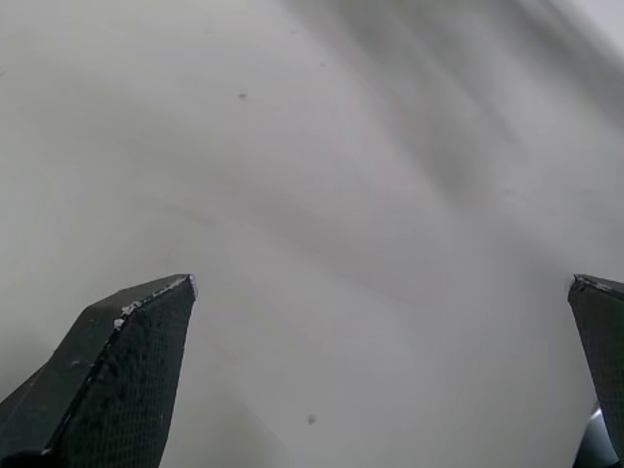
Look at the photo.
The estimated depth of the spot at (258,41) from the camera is 17.5cm.
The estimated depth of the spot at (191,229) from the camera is 12.9cm.
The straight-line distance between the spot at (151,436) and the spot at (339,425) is 5.7cm.
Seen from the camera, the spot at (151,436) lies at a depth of 7.7cm.
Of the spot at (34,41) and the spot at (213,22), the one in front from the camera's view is the spot at (34,41).
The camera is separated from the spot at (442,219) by 17.6cm.
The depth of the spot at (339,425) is 12.3cm.
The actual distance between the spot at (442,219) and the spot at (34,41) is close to 12.6cm.
